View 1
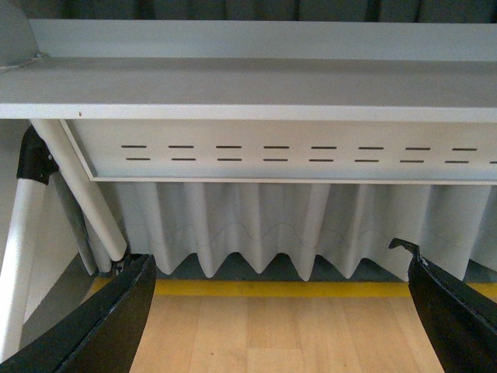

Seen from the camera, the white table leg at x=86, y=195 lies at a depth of 591 mm.
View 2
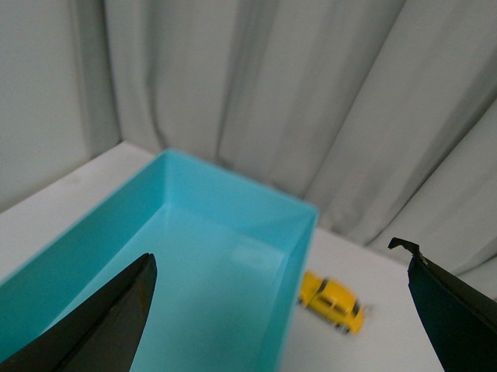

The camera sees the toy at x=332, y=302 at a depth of 399 mm.
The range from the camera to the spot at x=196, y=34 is 411 mm.
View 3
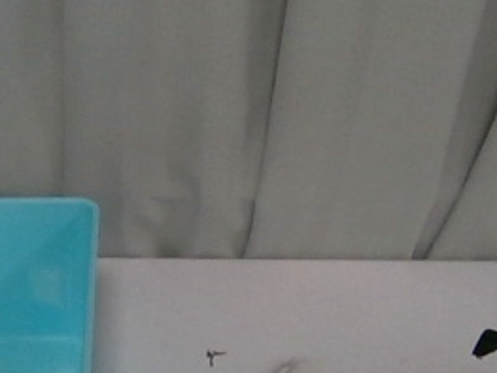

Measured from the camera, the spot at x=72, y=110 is 487 mm away.
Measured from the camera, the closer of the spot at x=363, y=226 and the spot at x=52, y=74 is the spot at x=52, y=74.
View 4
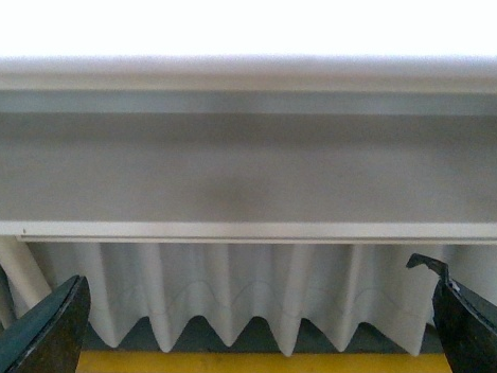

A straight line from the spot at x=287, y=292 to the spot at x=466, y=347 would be 728 mm long.
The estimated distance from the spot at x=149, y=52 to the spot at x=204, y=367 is 752 mm.
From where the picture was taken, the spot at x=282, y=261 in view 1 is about 858 mm away.
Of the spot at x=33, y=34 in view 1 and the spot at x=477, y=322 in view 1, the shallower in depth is the spot at x=477, y=322 in view 1.
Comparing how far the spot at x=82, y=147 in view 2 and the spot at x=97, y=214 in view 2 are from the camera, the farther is the spot at x=82, y=147 in view 2.
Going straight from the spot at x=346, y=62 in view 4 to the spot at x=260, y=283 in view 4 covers 664 mm.
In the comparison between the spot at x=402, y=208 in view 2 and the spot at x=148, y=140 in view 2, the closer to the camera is the spot at x=402, y=208 in view 2.
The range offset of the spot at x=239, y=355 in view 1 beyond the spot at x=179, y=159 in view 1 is 99 mm.
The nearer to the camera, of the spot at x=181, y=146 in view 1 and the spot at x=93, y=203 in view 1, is the spot at x=181, y=146 in view 1.
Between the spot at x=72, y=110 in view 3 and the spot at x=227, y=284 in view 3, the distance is 175 mm.
